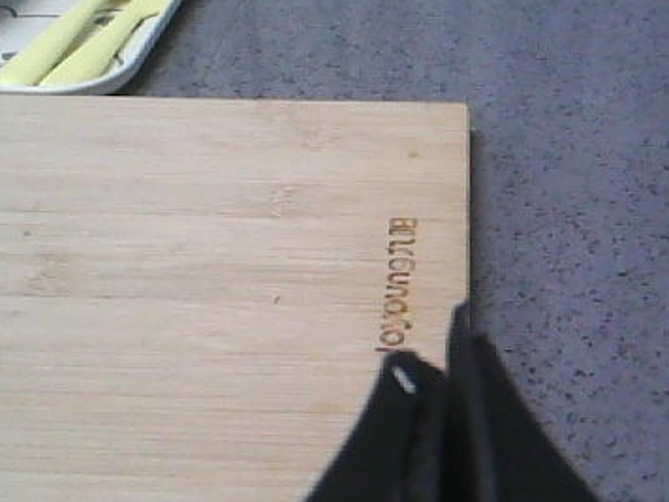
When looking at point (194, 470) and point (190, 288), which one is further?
point (190, 288)

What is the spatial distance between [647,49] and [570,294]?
20.1 cm

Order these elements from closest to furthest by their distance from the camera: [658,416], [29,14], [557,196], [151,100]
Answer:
[658,416], [557,196], [151,100], [29,14]

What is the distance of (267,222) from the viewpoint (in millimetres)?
344

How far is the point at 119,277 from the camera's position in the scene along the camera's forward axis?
1.072 feet

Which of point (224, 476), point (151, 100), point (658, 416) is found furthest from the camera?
point (151, 100)

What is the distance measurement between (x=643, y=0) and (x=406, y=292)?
298 millimetres

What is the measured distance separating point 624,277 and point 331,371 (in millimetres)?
120

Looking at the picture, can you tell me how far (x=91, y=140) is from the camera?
0.394 meters

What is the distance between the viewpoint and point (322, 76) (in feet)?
1.518

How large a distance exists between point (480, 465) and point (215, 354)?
216 mm

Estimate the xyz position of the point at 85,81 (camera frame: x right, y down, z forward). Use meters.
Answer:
(-0.116, -0.080, 0.443)

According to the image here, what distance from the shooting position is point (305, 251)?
331 mm

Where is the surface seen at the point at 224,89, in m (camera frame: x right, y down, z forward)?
(-0.054, -0.079, 0.455)

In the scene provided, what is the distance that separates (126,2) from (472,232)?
0.271 metres

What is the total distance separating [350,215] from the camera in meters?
0.346

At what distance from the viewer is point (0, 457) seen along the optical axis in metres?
0.273

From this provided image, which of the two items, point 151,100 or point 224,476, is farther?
point 151,100

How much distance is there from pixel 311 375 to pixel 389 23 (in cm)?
27.4

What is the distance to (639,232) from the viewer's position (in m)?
0.354

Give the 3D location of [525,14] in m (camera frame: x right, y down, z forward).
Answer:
(0.107, -0.133, 0.506)

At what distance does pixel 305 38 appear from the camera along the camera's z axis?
494mm
